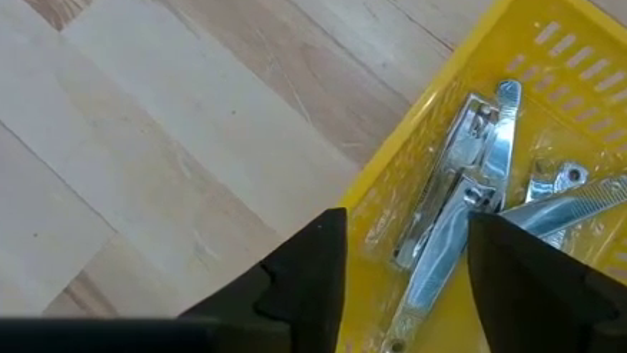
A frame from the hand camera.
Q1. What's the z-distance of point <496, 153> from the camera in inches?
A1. Point <496, 153> sits about 7.2 inches away.

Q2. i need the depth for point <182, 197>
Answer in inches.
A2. It's about 8.0 inches away.

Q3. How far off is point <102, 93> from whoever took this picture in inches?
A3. About 8.2 inches.

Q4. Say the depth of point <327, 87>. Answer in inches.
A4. Looks like 7.9 inches.

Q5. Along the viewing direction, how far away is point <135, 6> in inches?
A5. About 8.2 inches.

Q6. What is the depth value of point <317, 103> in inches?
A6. The depth is 7.9 inches.

